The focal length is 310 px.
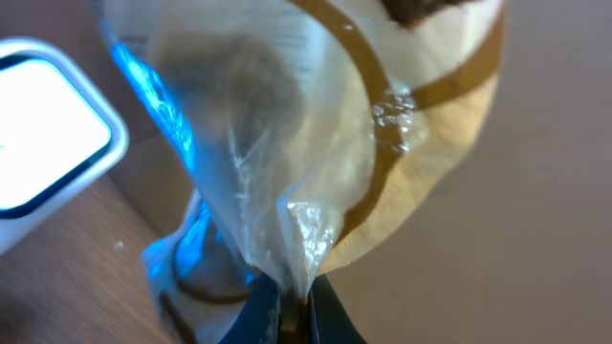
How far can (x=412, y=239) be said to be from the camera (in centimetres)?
30.4

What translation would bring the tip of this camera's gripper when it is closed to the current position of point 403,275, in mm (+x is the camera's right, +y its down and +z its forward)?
(106, 77, 233)

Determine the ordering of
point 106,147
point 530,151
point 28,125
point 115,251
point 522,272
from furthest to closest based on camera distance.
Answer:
point 522,272 > point 115,251 > point 530,151 > point 106,147 > point 28,125

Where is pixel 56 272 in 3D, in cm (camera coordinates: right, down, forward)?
(-18.5, 7.7, 23.1)

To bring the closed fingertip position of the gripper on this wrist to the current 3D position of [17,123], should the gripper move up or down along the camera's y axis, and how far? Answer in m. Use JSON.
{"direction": "up", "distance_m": 0.061}

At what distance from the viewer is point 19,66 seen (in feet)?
0.579

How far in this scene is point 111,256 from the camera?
272 mm

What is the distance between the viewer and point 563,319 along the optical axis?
0.318 metres

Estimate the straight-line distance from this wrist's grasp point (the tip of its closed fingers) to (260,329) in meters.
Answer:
0.035

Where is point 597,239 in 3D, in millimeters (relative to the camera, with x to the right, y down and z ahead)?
(255, 60, 267)

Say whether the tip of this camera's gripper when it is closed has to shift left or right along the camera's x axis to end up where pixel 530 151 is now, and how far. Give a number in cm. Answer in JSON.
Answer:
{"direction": "right", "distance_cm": 18.1}

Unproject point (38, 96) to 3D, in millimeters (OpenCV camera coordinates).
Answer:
(-156, -44, 182)

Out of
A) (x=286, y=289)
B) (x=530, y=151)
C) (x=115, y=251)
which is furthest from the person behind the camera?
(x=115, y=251)

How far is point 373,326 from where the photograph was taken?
0.377 meters

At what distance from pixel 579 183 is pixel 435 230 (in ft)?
0.383

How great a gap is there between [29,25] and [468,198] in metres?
0.398

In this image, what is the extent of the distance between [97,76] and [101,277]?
17.1 centimetres

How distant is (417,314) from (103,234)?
1.104ft

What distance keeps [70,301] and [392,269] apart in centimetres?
28.6

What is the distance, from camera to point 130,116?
0.280 meters

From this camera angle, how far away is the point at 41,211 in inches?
6.88

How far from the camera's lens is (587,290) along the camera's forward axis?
294 mm

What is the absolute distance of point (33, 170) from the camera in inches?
6.88

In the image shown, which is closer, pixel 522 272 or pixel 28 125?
pixel 28 125

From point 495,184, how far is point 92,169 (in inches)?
12.09

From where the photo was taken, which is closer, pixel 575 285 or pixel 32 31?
pixel 32 31

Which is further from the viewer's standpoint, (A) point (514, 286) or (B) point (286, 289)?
(A) point (514, 286)
